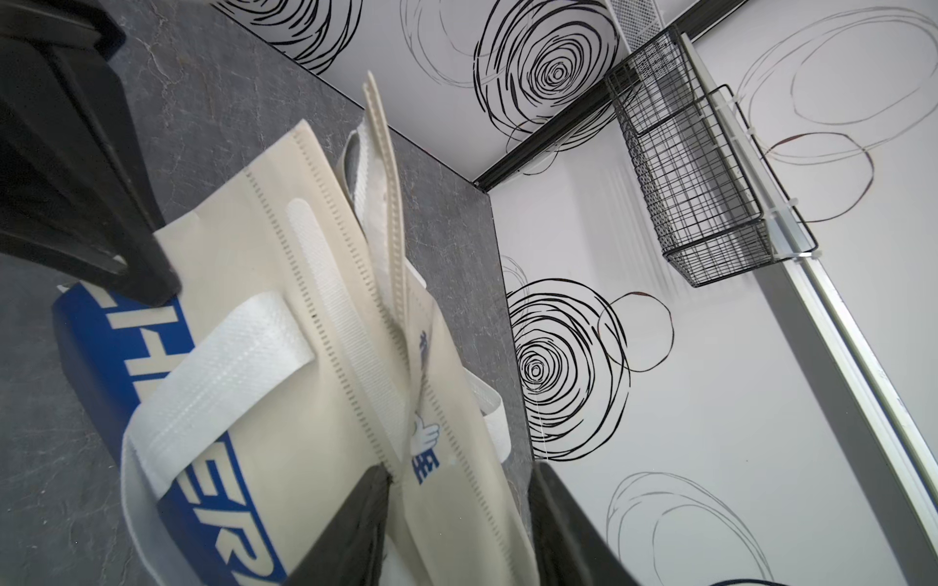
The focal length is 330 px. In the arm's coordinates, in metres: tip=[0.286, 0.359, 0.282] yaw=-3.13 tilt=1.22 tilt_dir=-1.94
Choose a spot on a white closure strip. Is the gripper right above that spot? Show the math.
White closure strip: pixel (333, 291)
Spot straight below the gripper: (213, 507)
Gap right in the image ≈ -0.042 m (measured parallel to the ground, though from here the point appears right of the landing spot)
Gap up in the image ≈ 0.049 m
Image right, in the arm's axes = (cos(yaw), sin(yaw)) = (cos(-3.13), sin(-3.13)) = (-1.000, -0.012)
Image up, in the arm's axes = (-sin(yaw), cos(yaw)) = (0.012, -1.000)
Move = gap right × image right + gap up × image up = -0.042 × (-1.000, -0.012) + 0.049 × (0.012, -1.000) = (0.043, -0.048) m
Goal = tip + move = (0.286, 0.359) + (0.043, -0.048) = (0.329, 0.311) m
Distance to move = √(0.043² + (-0.048)²) = 0.064 m
Lined up (within 0.02 m)? 0.064 ≥ 0.02, so no
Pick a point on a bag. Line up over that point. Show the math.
Bag: pixel (317, 383)
Spot straight below the gripper: (213, 507)
Gap right in the image ≈ -0.034 m (measured parallel to the ground, though from here the point appears right of the landing spot)
Gap up in the image ≈ 0.027 m
Image right, in the arm's axes = (cos(yaw), sin(yaw)) = (cos(-3.13), sin(-3.13)) = (-1.000, -0.012)
Image up, in the arm's axes = (-sin(yaw), cos(yaw)) = (0.012, -1.000)
Move = gap right × image right + gap up × image up = -0.034 × (-1.000, -0.012) + 0.027 × (0.012, -1.000) = (0.034, -0.027) m
Goal = tip + move = (0.286, 0.359) + (0.034, -0.027) = (0.320, 0.332) m
Distance to move = √(0.034² + (-0.027)²) = 0.043 m
Lined up before moving (within 0.02 m)? 0.043 ≥ 0.02, so no
